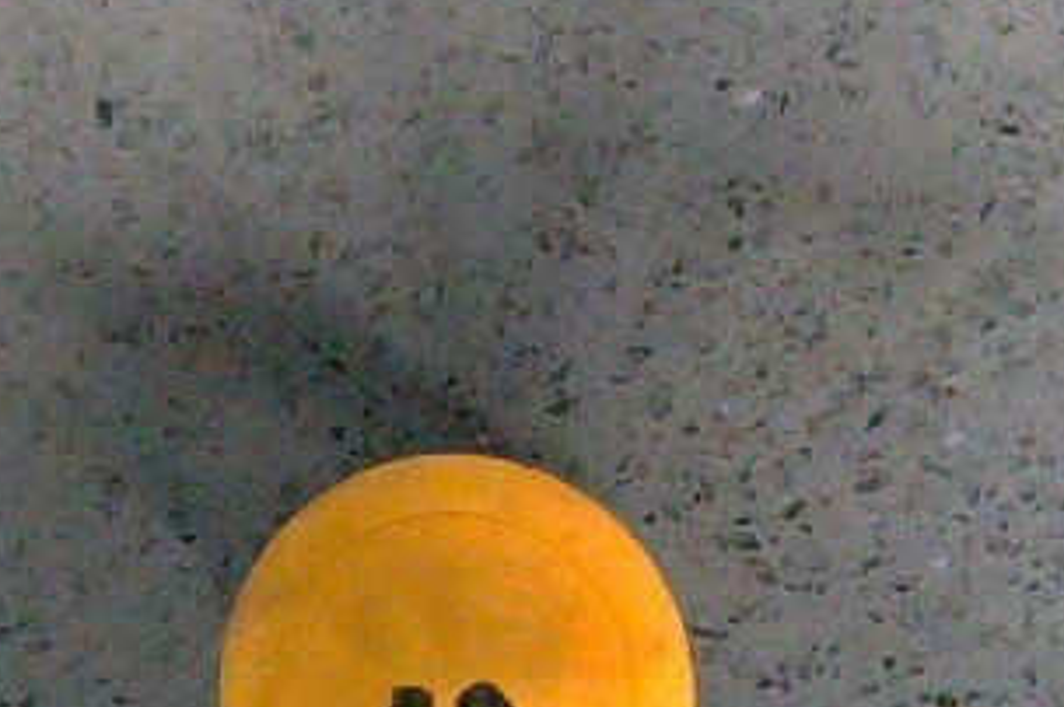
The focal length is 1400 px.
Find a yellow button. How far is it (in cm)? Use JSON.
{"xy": [460, 589], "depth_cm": 11.1}
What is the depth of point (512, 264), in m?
0.190
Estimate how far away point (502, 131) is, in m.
0.193
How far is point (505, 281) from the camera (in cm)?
19.0
